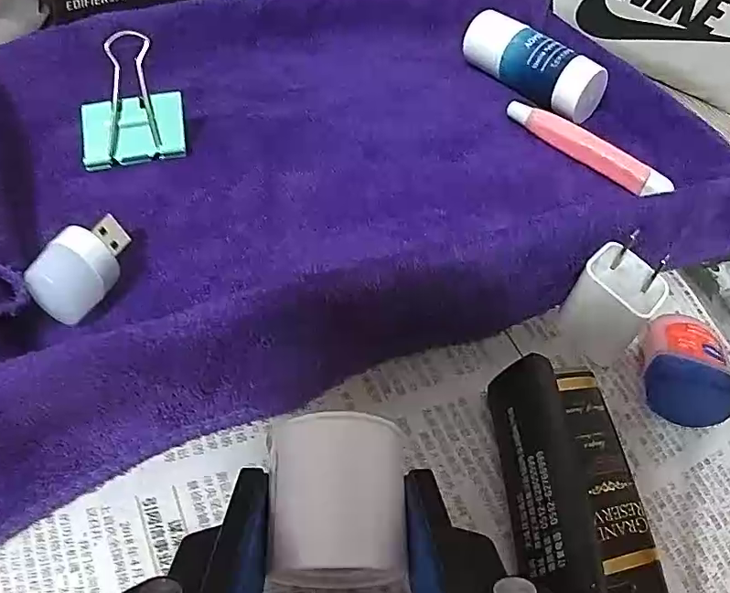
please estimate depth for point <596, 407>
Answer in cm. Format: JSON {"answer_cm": 15.3}
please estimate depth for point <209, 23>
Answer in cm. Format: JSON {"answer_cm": 25.6}
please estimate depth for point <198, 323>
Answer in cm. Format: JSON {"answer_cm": 12.3}
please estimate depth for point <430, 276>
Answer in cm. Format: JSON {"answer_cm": 14.5}
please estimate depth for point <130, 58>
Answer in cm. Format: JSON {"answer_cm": 24.1}
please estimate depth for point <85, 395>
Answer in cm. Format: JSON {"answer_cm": 11.4}
